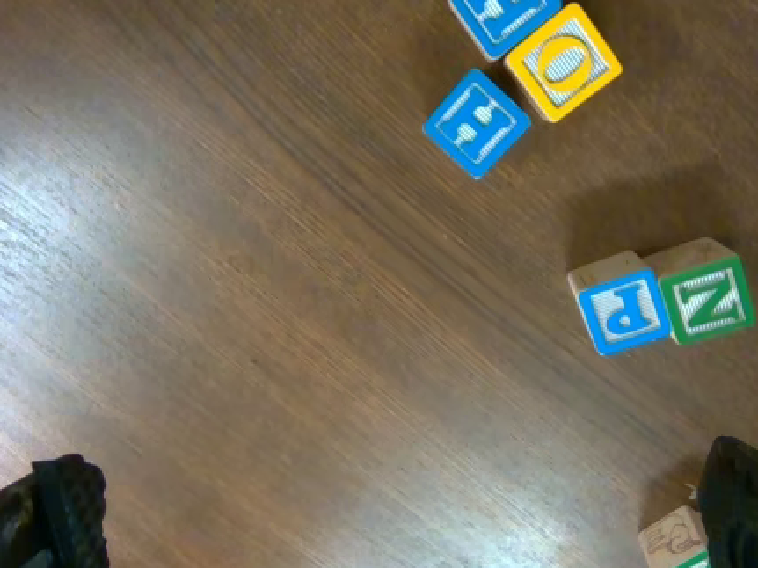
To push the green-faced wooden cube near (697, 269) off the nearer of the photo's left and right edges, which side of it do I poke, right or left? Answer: left
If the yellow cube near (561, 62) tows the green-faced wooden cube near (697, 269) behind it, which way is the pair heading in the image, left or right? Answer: left
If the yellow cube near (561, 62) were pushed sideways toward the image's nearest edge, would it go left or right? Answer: right
